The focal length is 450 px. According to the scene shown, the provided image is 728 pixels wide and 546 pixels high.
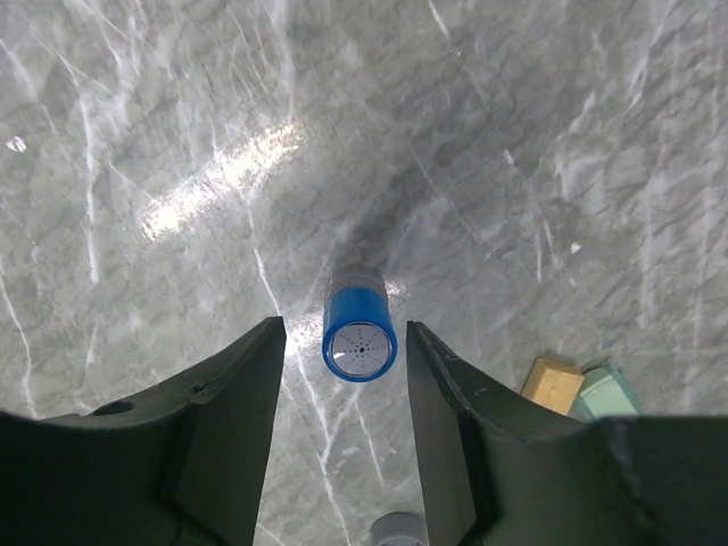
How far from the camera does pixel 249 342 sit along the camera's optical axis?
0.118m

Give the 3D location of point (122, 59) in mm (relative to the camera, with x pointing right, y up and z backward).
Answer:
(-99, 90, -182)

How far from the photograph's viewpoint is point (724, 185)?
0.208 metres

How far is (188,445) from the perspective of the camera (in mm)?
70

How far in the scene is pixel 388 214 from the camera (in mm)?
206

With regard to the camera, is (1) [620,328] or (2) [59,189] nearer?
(2) [59,189]

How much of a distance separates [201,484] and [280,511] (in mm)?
206

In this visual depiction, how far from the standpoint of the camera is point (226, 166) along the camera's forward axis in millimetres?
197

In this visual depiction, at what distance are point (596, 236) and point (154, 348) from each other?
22.4cm

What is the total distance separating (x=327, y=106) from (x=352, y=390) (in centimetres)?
14.0

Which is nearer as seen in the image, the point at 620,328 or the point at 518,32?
the point at 518,32

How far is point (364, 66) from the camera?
18.7 cm

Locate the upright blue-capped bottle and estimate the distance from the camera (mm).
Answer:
(361, 342), 159 mm

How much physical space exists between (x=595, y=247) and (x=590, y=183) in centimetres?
3.1

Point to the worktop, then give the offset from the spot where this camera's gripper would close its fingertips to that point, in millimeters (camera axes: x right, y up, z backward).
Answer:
[512,137], offset (73, 80, -48)

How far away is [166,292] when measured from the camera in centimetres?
21.3

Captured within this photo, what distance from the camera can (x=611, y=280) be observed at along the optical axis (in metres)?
0.220

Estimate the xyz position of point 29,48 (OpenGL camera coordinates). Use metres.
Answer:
(-0.136, 0.093, -0.180)

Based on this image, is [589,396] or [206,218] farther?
[589,396]
